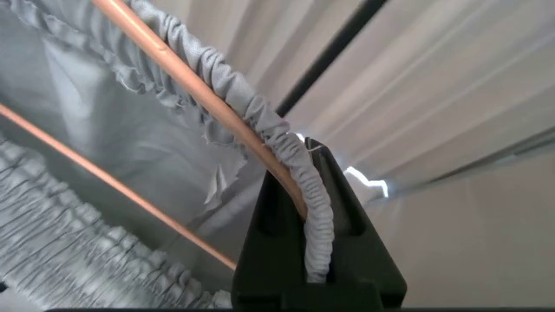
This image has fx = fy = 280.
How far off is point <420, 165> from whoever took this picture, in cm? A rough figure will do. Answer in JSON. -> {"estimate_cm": 141}
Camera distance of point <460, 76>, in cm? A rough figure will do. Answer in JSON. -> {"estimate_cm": 98}
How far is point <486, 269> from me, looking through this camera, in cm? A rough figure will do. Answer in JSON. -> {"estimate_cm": 96}
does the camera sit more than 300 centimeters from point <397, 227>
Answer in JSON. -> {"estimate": false}
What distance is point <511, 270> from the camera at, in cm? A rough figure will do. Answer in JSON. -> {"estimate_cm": 90}
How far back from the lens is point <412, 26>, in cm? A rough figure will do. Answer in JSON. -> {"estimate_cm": 89}
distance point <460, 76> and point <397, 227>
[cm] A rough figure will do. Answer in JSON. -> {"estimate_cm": 72}
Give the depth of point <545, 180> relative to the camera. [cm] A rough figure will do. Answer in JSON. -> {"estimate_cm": 93}
